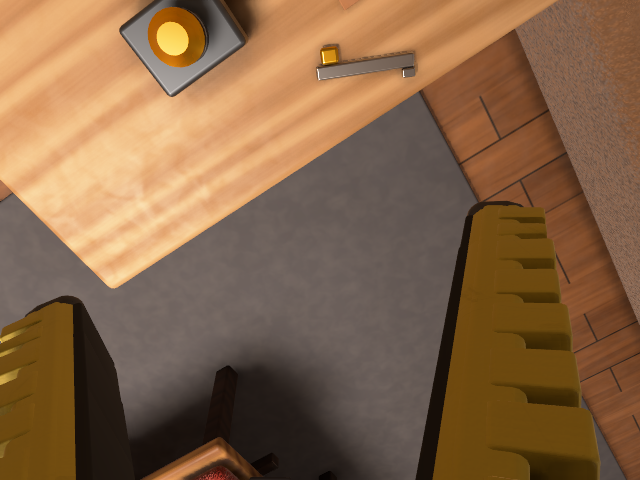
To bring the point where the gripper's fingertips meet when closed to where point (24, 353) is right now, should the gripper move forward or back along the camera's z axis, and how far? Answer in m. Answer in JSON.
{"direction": "back", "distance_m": 0.030}

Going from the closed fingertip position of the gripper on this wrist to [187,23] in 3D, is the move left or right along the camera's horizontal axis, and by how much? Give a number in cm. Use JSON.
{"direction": "left", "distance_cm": 10.8}

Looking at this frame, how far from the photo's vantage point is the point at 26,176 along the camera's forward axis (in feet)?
1.859

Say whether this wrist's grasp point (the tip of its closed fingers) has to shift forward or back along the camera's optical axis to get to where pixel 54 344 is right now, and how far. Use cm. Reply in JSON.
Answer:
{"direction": "back", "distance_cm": 2.8}

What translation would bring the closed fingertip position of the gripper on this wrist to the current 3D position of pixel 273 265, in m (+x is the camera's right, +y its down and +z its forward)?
(-0.127, 0.060, 1.287)

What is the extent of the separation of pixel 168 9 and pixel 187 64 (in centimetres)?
4.8

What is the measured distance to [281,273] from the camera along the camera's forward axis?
144.0 centimetres

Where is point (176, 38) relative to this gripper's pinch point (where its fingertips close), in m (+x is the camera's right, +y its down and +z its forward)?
(-0.118, -0.196, 0.293)

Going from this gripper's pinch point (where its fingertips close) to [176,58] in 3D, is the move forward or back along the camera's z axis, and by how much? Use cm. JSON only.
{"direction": "forward", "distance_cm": 30.5}

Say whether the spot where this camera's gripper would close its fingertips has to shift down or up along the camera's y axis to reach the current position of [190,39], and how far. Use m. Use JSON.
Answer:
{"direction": "up", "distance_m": 0.196}

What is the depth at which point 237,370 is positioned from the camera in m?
1.585

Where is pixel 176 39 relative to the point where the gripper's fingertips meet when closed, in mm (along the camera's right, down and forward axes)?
(-118, -195, 293)

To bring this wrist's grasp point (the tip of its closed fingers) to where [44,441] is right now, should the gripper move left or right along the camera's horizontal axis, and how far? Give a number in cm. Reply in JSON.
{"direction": "left", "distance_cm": 3.6}

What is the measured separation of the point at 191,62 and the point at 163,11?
0.048 meters

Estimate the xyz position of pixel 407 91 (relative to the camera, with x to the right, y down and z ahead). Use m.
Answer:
(0.100, -0.170, 0.552)

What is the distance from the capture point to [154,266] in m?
1.404

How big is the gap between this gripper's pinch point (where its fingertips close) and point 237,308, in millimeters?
1379

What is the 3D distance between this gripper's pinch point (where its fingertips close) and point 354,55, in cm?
45.2

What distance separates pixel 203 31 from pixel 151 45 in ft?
0.163

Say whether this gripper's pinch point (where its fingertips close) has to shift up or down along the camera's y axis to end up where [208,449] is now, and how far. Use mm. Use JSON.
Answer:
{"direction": "down", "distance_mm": 505}
